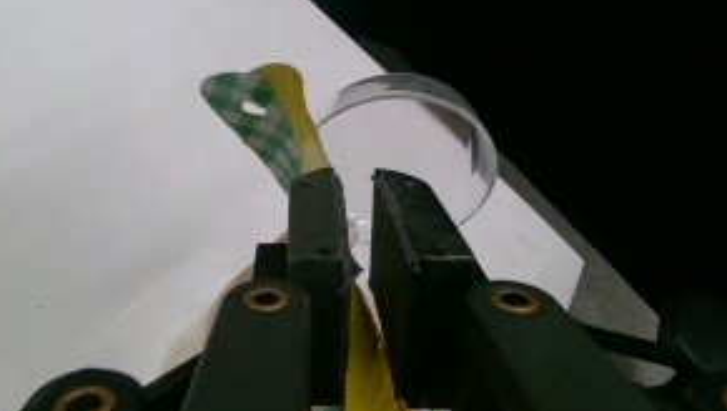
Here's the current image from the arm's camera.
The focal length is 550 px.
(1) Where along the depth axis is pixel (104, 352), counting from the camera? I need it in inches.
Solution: 10.3 in
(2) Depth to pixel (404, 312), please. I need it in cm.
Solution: 8.3 cm
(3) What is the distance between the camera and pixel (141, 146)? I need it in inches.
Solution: 12.9 in
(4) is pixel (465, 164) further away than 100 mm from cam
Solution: yes
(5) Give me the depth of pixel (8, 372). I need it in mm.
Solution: 234 mm
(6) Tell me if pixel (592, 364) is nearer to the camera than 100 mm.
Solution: yes
